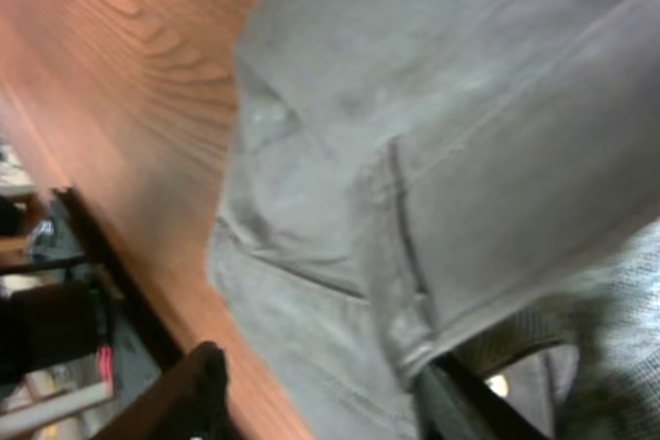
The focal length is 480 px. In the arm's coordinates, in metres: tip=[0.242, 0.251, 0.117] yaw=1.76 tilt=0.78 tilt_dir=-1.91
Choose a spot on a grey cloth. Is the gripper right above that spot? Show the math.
Grey cloth: at (416, 36)
Where the gripper would land: (522, 265)
Gap right in the picture: about -0.047 m
Gap up in the picture: about 0.095 m
Picture right, in the arm's axes = (cos(yaw), sin(yaw)) = (cos(1.76), sin(1.76)) = (-0.188, 0.982)
Picture up, in the arm's axes = (-sin(yaw), cos(yaw)) = (-0.982, -0.188)
Move = gap right * picture right + gap up * picture up = -0.047 * (-0.188, 0.982) + 0.095 * (-0.982, -0.188) = (-0.084, -0.064) m
Goal = tip + move = (0.242, 0.251) + (-0.084, -0.064) = (0.158, 0.187) m
Distance to move = sqrt((-0.084)^2 + (-0.064)^2) = 0.106 m
Lined up (within 0.02 m)? 0.106 >= 0.02, so no
